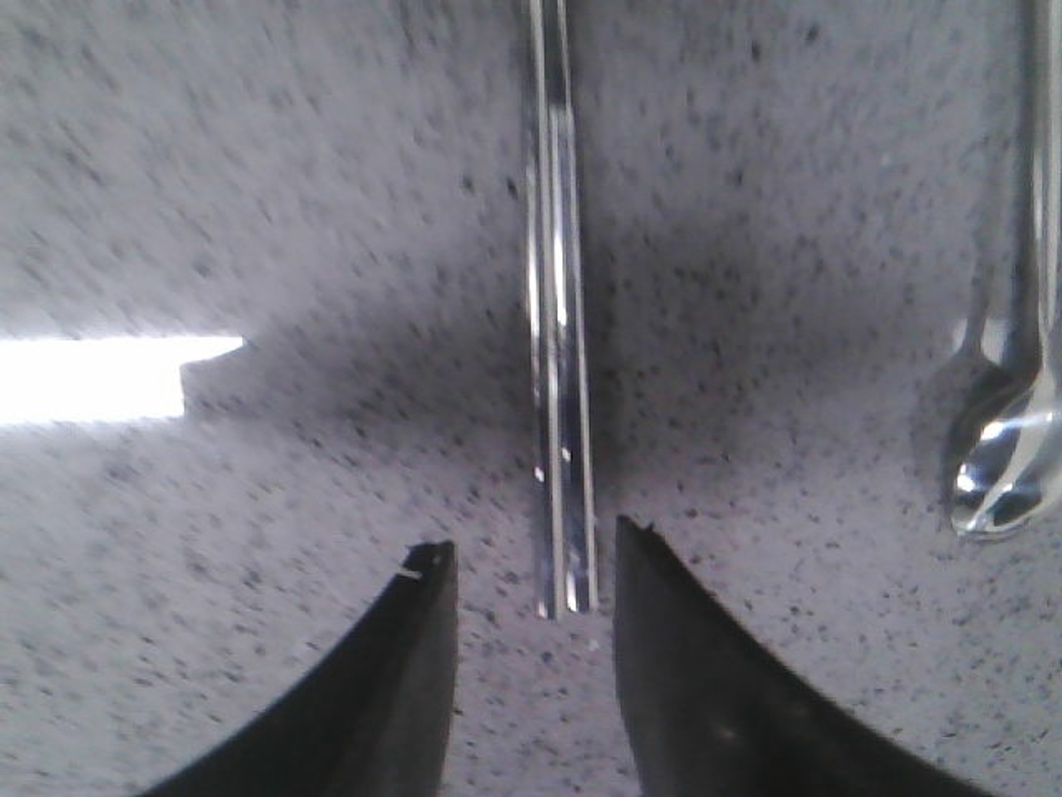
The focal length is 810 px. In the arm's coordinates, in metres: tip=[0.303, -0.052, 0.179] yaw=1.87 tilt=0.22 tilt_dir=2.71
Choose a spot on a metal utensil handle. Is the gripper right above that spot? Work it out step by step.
Metal utensil handle: pixel (566, 555)
Spot straight below the gripper: (498, 463)
Gap right in the picture ≈ 0.016 m
Gap up in the picture ≈ -0.024 m
Picture right, in the arm's axes = (cos(yaw), sin(yaw)) = (cos(1.87), sin(1.87)) = (-0.295, 0.956)
Picture up, in the arm's axes = (-sin(yaw), cos(yaw)) = (-0.956, -0.295)
Move = gap right * picture right + gap up * picture up = 0.016 * (-0.295, 0.956) + (-0.024) * (-0.956, -0.295) = (0.018, 0.022) m
Goal = tip + move = (0.303, -0.052) + (0.018, 0.022) = (0.321, -0.030) m
Distance to move = sqrt(0.018^2 + 0.022^2) = 0.028 m
Lined up (within 0.02 m)? 0.028 >= 0.02, so no
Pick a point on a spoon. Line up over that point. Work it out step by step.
Spoon: pixel (1008, 480)
Spot straight below the gripper: (498, 463)
Gap right in the picture ≈ 0.124 m
Gap up in the picture ≈ -0.012 m
Picture right, in the arm's axes = (cos(yaw), sin(yaw)) = (cos(1.87), sin(1.87)) = (-0.295, 0.956)
Picture up, in the arm's axes = (-sin(yaw), cos(yaw)) = (-0.956, -0.295)
Move = gap right * picture right + gap up * picture up = 0.124 * (-0.295, 0.956) + (-0.012) * (-0.956, -0.295) = (-0.025, 0.122) m
Goal = tip + move = (0.303, -0.052) + (-0.025, 0.122) = (0.278, 0.070) m
Distance to move = sqrt((-0.025)^2 + 0.122^2) = 0.125 m
Lined up to begin with (within 0.02 m)? 0.125 >= 0.02, so no
